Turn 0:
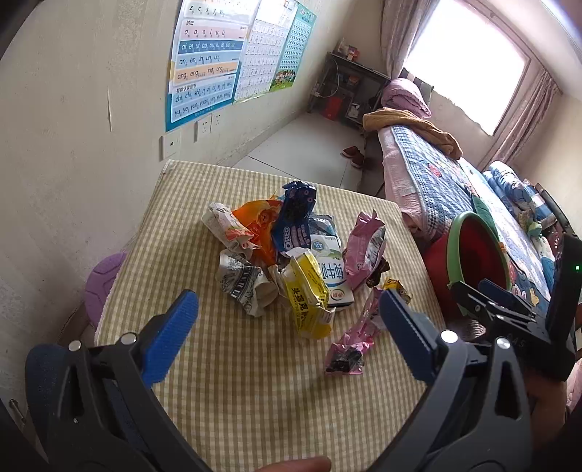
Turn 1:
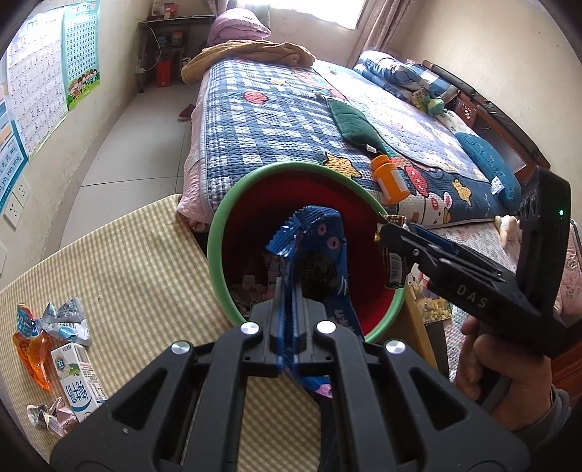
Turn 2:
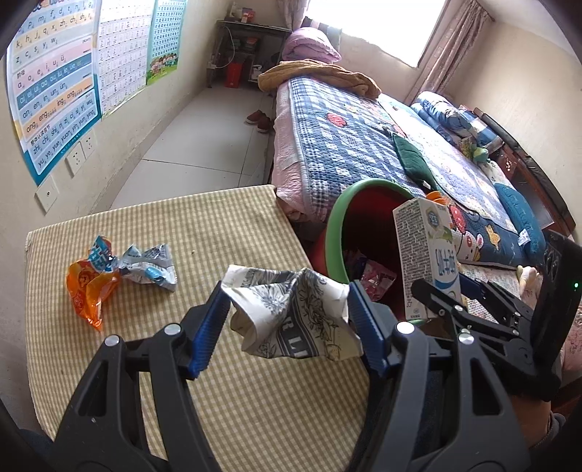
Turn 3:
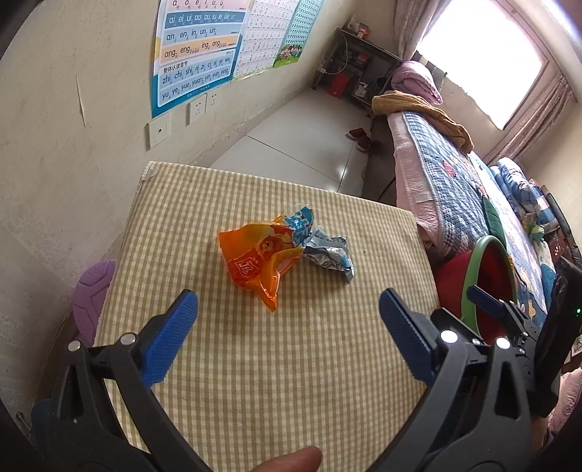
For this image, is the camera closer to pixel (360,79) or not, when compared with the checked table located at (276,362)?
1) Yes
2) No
2) No
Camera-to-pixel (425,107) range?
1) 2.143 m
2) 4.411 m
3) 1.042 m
3) 1.042 m
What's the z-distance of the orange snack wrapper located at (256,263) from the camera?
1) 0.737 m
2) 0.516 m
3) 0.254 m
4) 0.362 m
3) 0.254 m
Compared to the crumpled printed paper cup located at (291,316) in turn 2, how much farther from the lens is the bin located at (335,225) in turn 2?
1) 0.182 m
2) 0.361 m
1) 0.182 m
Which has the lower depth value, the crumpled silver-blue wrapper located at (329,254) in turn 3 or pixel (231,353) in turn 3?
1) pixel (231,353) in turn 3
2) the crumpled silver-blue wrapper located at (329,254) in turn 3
1) pixel (231,353) in turn 3
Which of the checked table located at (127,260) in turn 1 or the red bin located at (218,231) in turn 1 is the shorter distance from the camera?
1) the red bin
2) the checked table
1) the red bin
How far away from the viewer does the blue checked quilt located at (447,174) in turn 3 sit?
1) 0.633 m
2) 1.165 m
1) 0.633 m
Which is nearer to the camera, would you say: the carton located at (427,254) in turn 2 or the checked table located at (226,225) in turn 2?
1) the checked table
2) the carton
2) the carton
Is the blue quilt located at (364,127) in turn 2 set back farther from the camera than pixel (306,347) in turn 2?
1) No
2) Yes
2) Yes
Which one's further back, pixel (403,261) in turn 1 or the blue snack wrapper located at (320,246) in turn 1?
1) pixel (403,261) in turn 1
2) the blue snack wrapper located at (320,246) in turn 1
1) pixel (403,261) in turn 1
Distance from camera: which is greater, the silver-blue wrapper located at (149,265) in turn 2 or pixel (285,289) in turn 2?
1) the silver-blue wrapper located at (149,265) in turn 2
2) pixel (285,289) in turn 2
1) the silver-blue wrapper located at (149,265) in turn 2
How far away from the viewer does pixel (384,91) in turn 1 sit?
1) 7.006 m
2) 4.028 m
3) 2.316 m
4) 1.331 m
4) 1.331 m
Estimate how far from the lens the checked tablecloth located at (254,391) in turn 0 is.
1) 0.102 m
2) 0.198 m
2) 0.198 m
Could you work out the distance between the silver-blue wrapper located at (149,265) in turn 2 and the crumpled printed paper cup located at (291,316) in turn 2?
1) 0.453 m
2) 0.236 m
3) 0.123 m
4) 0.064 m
2) 0.236 m
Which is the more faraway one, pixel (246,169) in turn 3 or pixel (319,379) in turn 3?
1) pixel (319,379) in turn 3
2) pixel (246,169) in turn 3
2) pixel (246,169) in turn 3
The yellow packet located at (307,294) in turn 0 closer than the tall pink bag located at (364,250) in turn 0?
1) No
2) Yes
2) Yes
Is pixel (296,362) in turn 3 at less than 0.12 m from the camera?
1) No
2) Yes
1) No
